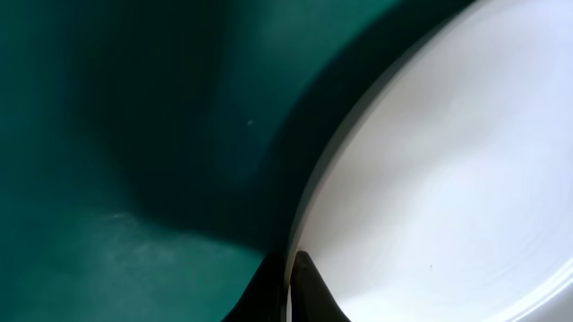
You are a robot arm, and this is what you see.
Operator: Quick one: point (259, 263) or point (185, 99), which is farther out from the camera?
Robot: Point (259, 263).
Operator: Find which of point (16, 150) and point (556, 199) lies farther from the camera.
Robot: Point (556, 199).
Operator: How far back from the lens is point (318, 52)?
Robot: 77 millimeters.
